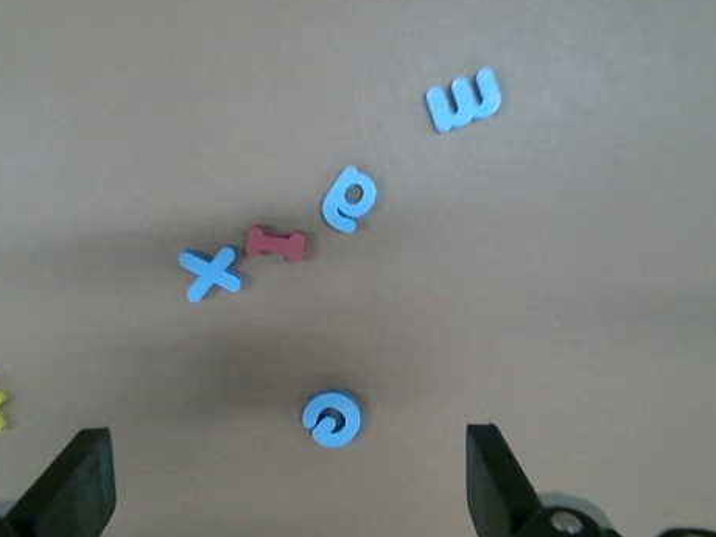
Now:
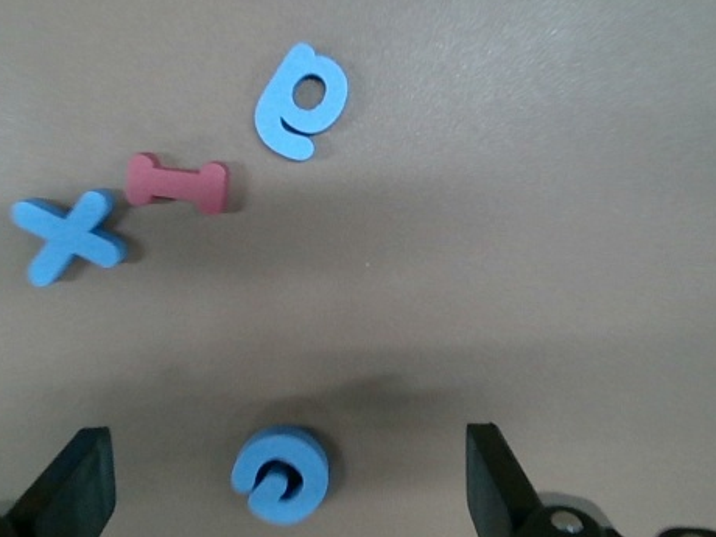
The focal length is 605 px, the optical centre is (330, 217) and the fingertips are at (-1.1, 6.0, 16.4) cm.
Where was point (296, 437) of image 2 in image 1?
[341, 395]
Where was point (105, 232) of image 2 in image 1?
[232, 271]
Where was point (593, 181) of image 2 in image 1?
[519, 247]
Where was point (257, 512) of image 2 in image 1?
[317, 440]
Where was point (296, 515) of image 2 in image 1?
[341, 442]
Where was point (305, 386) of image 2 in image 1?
[348, 365]
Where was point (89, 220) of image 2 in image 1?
[224, 264]
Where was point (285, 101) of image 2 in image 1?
[340, 199]
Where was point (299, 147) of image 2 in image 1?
[347, 225]
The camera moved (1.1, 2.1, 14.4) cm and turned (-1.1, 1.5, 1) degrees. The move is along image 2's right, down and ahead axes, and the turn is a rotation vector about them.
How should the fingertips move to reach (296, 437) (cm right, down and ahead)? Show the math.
In image 1: (341, 395)
Lens distortion: small
With the camera's turn undone = (341, 395) rotated by (1.1, -1.5, -1) degrees = (328, 382)
Shift in y = 382 − 437 = -55 px
Pixels from centre = 382 − 217 = 165 px
Depth = (focal length × move down − pixels from centre × move ahead) ÷ shift = (605 × 2.1 − 165 × 14.4) ÷ (-55) = (1270.5 − 2376) ÷ (-55) = -1105.5 ÷ (-55) = 20.1 cm
Right of the camera = (x − centre x) × depth ÷ focal length = (296 − 330) × 20.1 ÷ 605 = -1.1 cm
Down from the camera = (y − centre y) × depth ÷ focal length = (437 − 217) × 20.1 ÷ 605 = 7.3 cm
Offset = (right, down, depth) − fingertips = (-1.1, 7.3, 20.1) − (-1.1, 6.0, 16.4) = (0.0, 1.3, 3.7) cm
Between the fingers? no
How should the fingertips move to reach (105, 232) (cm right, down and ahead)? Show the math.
In image 1: (232, 271)
Lens distortion: small
With the camera's turn undone = (232, 271) rotated by (1.1, -1.5, -1) degrees = (217, 261)
Shift in x = 217 − 105 = 112 px
Pixels from centre = 217 − 330 = -113 px
Depth = (focal length × move right − pixels from centre × move ahead) ÷ shift = (605 × 1.1 − (-113) × 14.4) ÷ 112 = (665.5 − (-1627.2)) ÷ 112 = 2292.7 ÷ 112 = 20.5 cm
Right of the camera = (x − centre x) × depth ÷ focal length = (105 − 330) × 20.5 ÷ 605 = -7.6 cm
Down from the camera = (y − centre y) × depth ÷ focal length = (232 − 217) × 20.5 ÷ 605 = 0.5 cm
Offset = (right, down, depth) − fingertips = (-7.6, 0.5, 20.5) − (-1.1, 6.0, 16.4) = (-6.5, -5.5, 4.1) cm
Between the fingers? no
